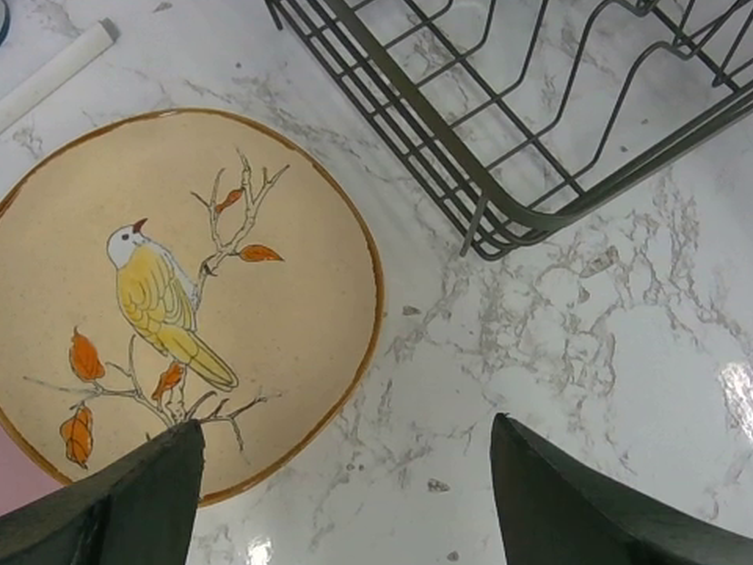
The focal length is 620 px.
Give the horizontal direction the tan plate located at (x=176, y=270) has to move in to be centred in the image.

right

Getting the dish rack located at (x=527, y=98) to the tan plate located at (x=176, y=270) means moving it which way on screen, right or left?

left

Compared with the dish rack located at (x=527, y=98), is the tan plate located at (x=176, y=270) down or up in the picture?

down

